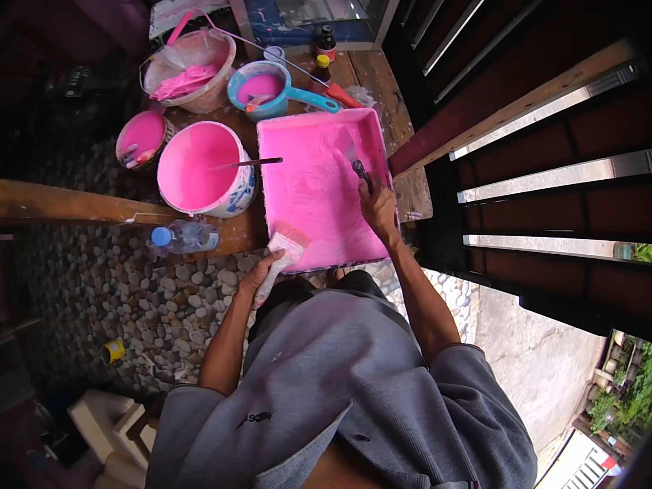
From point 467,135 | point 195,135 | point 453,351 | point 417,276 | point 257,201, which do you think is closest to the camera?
point 467,135

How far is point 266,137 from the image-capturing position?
53.6 centimetres

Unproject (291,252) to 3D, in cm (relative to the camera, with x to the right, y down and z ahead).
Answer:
(-7.1, 1.6, 51.7)

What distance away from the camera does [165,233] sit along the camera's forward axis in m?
0.351

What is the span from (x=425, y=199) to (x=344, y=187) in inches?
9.17

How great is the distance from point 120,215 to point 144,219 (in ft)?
0.240

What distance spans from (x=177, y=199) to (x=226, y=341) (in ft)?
0.987

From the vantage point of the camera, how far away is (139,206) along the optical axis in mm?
391

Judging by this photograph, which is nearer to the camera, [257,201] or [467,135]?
[467,135]

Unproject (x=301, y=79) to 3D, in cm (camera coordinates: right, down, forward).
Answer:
(-5.8, -45.7, 58.4)

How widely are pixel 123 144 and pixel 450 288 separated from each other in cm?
176.3

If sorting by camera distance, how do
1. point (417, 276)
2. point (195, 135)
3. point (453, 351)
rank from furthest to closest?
point (195, 135) > point (417, 276) > point (453, 351)

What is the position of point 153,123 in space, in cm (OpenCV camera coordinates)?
(-38.6, -28.4, 42.2)

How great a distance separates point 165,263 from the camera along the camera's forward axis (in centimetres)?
57.7

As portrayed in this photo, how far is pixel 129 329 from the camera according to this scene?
4.170 ft

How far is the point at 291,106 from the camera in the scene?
58.0cm

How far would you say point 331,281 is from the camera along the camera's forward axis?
1.320 metres

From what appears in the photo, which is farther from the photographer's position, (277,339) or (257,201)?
(257,201)

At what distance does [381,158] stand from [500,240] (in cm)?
160.5

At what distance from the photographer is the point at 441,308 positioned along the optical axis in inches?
14.73

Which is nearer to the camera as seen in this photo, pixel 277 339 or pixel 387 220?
pixel 277 339

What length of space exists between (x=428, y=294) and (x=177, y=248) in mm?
486

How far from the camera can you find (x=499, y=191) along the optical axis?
1517 millimetres
